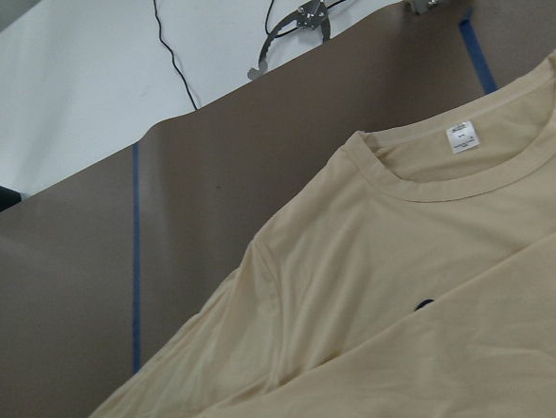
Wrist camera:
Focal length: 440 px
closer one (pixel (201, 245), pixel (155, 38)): pixel (201, 245)
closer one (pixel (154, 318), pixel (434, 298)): pixel (434, 298)
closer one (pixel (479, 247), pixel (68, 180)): pixel (479, 247)
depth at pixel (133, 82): 80.3 cm
